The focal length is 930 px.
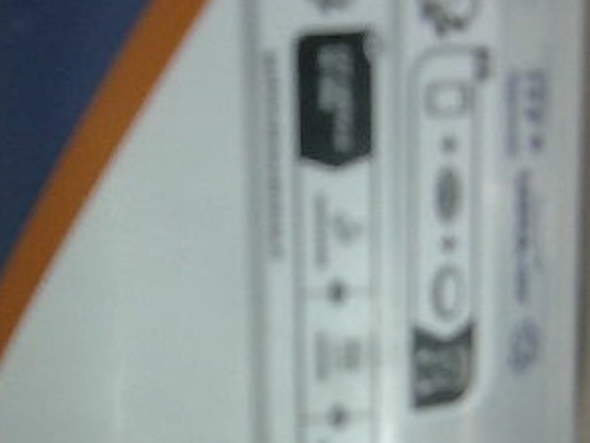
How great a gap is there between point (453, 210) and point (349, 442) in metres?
0.021

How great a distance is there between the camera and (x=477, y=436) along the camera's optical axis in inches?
3.22

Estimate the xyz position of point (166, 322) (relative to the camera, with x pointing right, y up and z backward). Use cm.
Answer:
(-1.1, -0.8, -7.5)

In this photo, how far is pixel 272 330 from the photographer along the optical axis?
7.5 cm

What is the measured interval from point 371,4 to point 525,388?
0.119ft

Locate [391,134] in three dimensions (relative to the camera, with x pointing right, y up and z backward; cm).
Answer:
(0.8, 0.7, -7.6)

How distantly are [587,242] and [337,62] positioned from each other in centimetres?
9.6

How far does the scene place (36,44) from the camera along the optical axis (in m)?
0.074

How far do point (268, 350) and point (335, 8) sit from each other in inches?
1.08

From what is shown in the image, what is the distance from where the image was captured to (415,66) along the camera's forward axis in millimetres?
76

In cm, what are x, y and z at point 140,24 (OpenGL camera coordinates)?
(-1.2, 1.5, -7.2)

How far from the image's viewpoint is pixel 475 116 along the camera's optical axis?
0.079 meters

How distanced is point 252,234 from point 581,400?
0.342ft

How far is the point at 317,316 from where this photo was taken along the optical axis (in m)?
0.076

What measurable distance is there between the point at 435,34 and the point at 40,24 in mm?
31

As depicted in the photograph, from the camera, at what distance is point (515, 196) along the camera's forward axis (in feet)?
0.269

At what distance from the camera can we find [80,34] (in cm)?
7.3

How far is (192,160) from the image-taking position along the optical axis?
0.241 feet
